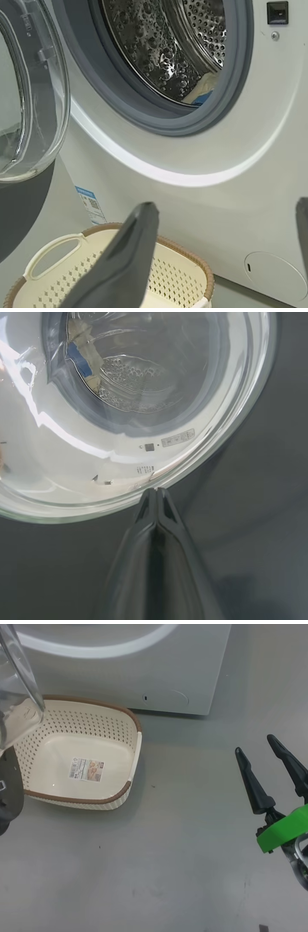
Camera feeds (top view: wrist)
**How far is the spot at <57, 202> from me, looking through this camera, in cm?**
100.0cm

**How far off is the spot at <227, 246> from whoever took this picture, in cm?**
54.2cm

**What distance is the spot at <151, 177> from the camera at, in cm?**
58.2cm

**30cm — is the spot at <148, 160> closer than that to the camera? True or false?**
false

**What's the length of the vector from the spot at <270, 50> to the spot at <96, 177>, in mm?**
449mm

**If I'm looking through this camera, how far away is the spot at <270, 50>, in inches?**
13.8in

